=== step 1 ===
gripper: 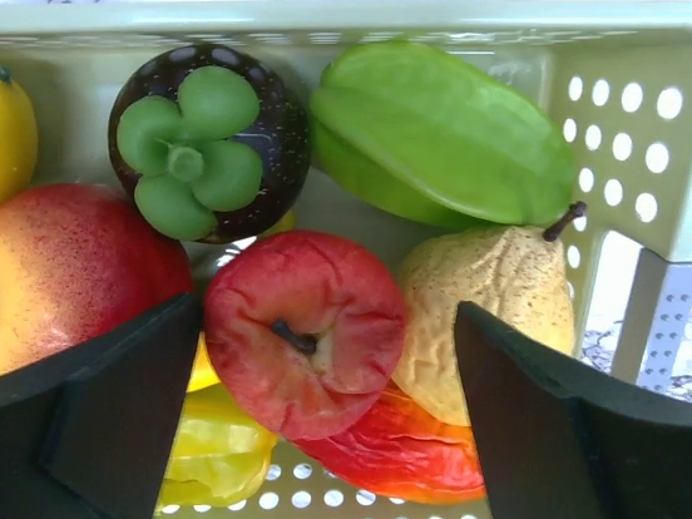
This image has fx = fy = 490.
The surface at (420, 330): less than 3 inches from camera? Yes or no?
no

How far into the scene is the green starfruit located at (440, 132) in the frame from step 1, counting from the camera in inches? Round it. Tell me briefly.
That's 6 inches.

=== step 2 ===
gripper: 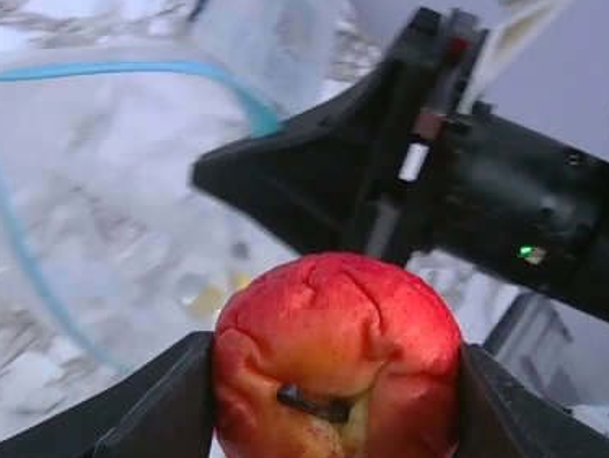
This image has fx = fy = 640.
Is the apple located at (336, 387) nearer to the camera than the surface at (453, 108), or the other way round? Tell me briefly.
Closer: the apple located at (336, 387)

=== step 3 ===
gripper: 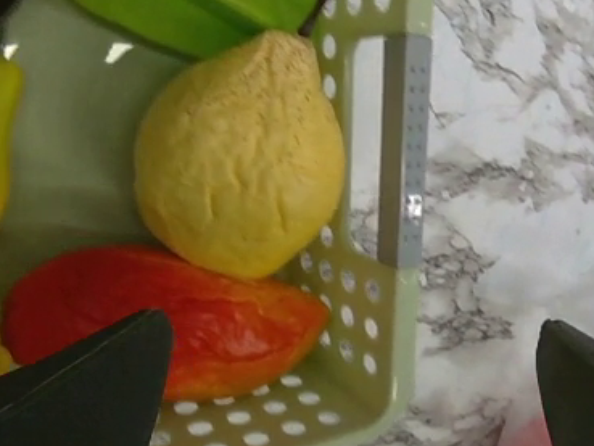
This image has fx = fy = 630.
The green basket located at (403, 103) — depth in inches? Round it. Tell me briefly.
Approximately 8 inches.

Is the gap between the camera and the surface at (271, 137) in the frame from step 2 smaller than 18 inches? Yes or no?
yes

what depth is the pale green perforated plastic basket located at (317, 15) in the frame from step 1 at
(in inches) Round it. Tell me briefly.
Estimated at 4 inches.

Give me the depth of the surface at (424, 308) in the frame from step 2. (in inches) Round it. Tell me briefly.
About 5 inches from the camera.

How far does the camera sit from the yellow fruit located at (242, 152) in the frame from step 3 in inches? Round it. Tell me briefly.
About 8 inches from the camera.

